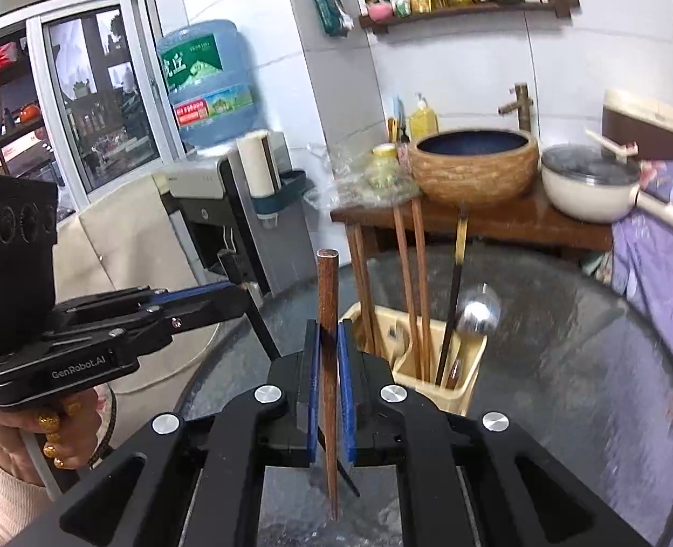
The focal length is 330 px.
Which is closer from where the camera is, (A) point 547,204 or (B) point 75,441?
(B) point 75,441

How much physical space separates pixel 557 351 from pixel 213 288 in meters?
0.47

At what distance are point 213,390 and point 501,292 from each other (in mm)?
515

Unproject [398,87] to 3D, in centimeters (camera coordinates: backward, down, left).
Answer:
(-109.0, -69.1, -24.0)

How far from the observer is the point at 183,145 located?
3.531 ft

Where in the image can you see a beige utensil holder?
(457,381)

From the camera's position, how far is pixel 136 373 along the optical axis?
103.7 centimetres

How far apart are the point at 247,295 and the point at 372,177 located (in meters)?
0.85

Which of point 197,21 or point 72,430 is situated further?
point 197,21

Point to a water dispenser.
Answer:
[214, 197]

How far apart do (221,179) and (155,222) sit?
0.37 m

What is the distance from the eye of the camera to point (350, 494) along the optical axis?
31.8 cm

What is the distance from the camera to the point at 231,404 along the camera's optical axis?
80 mm

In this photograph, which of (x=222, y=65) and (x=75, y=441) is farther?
(x=222, y=65)

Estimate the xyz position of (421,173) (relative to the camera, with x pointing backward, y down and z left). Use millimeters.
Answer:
(-835, -263, -228)

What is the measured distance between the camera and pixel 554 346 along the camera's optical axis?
41.0 cm

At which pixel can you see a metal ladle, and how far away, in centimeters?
(478, 310), 28.1 centimeters

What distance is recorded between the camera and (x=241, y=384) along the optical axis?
1.620 feet

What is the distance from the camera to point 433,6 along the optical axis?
2.519 ft

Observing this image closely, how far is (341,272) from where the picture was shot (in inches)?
27.95

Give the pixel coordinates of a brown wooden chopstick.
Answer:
[328, 381]

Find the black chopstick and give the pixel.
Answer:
(262, 332)
